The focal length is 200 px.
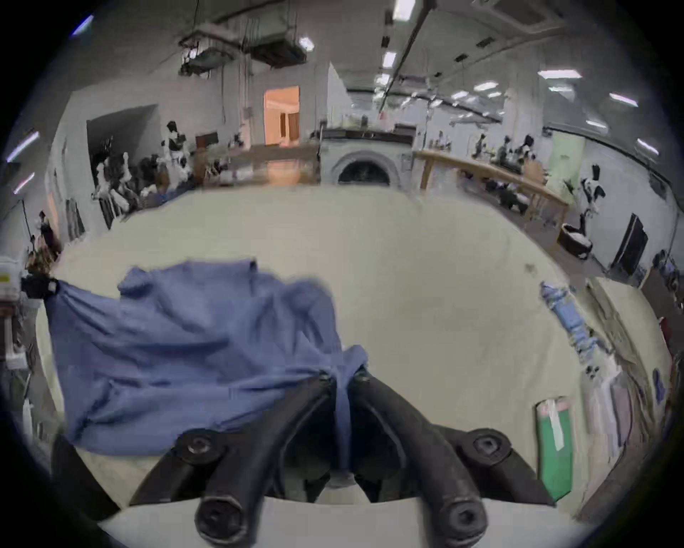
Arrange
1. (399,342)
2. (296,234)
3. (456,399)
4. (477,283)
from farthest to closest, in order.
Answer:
(296,234)
(477,283)
(399,342)
(456,399)

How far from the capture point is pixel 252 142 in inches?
196.81

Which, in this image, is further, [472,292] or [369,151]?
[369,151]

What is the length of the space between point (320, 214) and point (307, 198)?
0.174 meters

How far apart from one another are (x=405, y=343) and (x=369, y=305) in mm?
79

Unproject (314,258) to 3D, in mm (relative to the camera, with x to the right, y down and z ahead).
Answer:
(-53, -30, 387)

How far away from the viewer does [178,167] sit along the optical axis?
2.461 m

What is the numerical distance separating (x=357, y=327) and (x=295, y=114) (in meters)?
6.748

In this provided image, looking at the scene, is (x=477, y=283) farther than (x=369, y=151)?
No

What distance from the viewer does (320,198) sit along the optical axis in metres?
0.685

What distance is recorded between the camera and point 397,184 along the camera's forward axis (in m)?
1.229

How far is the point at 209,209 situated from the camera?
2.113 feet

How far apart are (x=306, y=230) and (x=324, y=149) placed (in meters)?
0.938

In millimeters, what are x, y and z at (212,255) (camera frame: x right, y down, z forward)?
(-290, -41, 394)

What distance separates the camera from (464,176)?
5.039 meters

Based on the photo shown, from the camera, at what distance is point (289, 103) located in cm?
446.0

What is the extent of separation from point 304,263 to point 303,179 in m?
1.449

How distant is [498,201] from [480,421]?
434.9 centimetres

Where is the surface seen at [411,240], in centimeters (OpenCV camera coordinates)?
(16.2, -7.7, 45.1)

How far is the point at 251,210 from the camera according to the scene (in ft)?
1.978

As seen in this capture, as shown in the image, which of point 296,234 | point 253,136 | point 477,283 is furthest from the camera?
point 253,136

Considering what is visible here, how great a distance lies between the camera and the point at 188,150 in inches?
133.61
